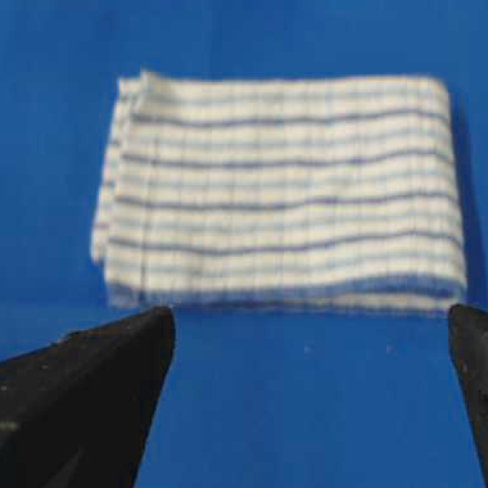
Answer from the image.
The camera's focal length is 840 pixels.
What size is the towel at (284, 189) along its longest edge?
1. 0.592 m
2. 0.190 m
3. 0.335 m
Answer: 2
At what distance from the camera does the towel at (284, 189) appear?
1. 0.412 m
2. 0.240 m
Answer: 1
